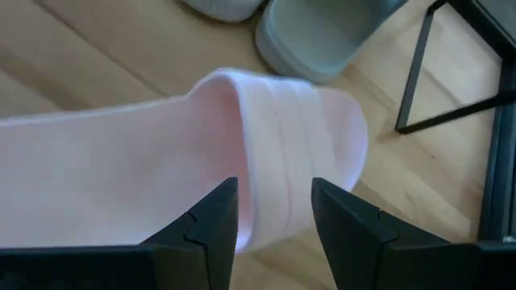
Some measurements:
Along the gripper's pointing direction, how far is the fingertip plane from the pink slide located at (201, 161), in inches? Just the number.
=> 1.6
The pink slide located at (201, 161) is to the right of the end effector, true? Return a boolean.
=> False
